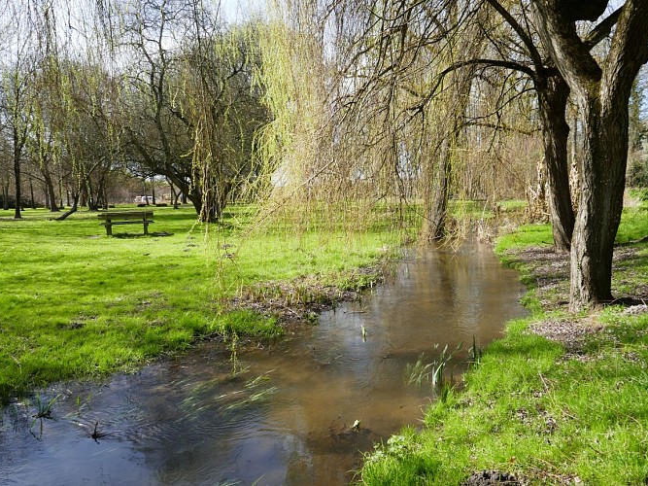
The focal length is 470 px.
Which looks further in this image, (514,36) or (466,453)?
(514,36)

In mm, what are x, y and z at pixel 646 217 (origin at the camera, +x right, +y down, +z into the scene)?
(9299, -742, 13445)

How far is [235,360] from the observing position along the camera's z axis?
5.52 m

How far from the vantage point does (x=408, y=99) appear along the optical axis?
687 centimetres

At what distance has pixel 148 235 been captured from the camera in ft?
53.7

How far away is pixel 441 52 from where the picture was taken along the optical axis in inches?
266

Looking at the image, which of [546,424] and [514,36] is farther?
[514,36]

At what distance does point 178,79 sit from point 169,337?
10.2 feet

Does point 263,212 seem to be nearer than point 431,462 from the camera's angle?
No

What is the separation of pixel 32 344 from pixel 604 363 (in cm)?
598

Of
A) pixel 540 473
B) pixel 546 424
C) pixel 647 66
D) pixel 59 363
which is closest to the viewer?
pixel 540 473

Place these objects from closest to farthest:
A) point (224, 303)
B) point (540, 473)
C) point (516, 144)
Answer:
point (540, 473)
point (224, 303)
point (516, 144)

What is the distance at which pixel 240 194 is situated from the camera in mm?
5055

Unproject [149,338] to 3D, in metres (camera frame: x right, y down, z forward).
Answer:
(-2.18, 1.19, 5.96)

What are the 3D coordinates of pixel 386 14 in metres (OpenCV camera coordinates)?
(0.77, -2.84, 5.88)

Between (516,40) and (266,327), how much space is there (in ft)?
25.7

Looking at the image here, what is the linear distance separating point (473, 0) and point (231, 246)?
17.0 ft

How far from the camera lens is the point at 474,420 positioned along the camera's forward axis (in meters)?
3.58

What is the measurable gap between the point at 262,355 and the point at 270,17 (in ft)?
13.1

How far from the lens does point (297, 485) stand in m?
3.25

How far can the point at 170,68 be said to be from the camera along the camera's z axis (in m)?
7.18

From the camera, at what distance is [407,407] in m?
4.22

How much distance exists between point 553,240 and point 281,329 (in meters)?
7.71
